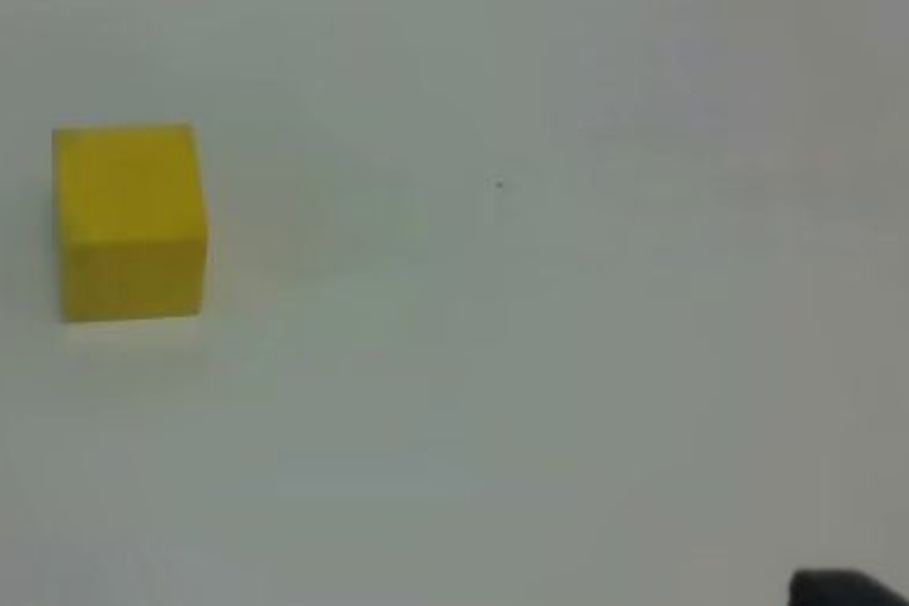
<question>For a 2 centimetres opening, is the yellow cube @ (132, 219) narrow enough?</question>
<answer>No.</answer>
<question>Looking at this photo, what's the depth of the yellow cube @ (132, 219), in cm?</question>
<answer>37.7 centimetres.</answer>
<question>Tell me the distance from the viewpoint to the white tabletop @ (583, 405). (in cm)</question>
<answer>39.6 centimetres.</answer>
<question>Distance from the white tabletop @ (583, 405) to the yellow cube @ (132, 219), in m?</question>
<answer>0.135 metres.</answer>
